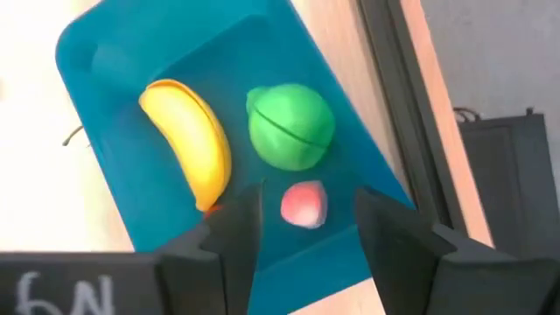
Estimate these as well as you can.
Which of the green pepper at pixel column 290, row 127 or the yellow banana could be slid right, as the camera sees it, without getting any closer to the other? the green pepper
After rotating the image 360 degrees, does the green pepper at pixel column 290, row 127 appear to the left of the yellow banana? no
